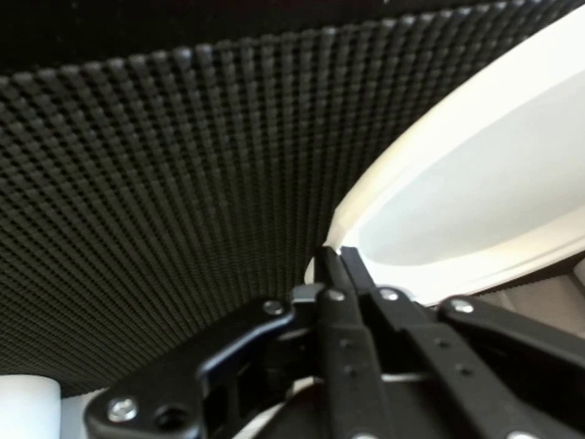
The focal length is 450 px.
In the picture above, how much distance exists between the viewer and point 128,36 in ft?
0.329

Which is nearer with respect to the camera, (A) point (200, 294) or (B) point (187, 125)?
(B) point (187, 125)

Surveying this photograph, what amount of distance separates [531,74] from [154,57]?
0.315 feet

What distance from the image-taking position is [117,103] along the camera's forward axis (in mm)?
116

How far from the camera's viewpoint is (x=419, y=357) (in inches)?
3.84

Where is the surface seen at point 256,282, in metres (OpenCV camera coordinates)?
(-0.020, 0.035, 0.245)

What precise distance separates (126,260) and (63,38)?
0.110 metres

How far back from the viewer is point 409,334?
0.337 ft

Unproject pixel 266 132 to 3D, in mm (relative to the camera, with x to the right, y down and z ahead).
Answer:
(-9, -28, 143)

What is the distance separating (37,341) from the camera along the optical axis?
0.239 meters

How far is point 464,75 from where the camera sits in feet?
0.479

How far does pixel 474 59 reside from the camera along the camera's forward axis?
0.140 meters

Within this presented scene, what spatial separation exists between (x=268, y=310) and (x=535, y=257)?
0.637 ft

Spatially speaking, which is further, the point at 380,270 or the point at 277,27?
the point at 380,270

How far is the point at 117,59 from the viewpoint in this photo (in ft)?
0.341

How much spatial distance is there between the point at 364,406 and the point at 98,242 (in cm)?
13.1

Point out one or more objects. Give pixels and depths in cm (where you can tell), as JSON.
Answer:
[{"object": "white mug", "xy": [1, 405], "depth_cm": 26.9}, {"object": "white plate", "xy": [505, 164]}]
